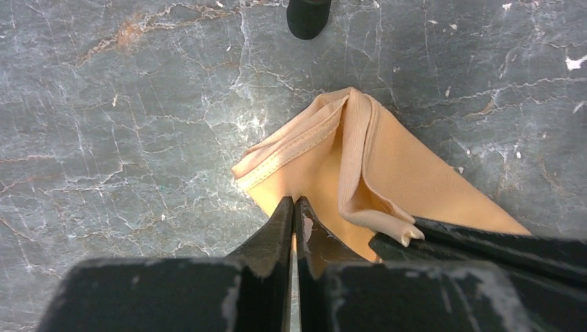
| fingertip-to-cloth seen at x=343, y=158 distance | 1.5 inches |
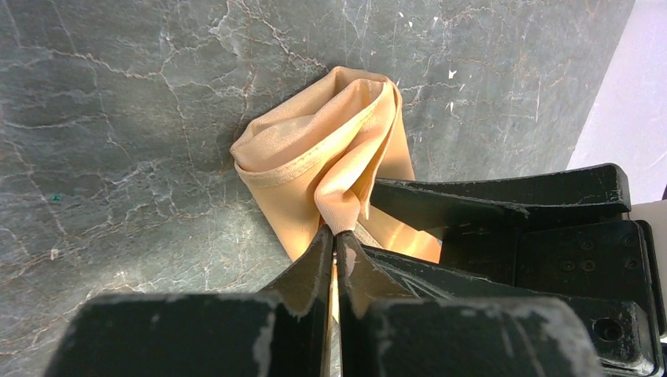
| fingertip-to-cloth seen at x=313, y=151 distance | 1.5 inches |
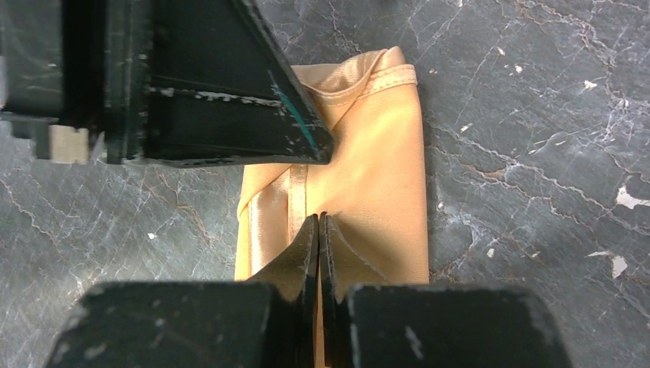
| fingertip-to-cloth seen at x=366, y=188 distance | 1.0 inches |
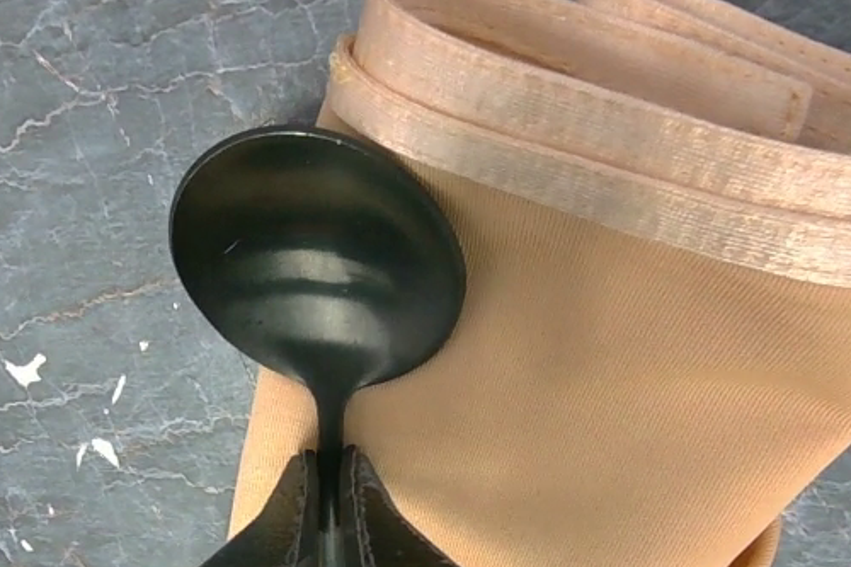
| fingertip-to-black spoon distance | 2.0 inches |
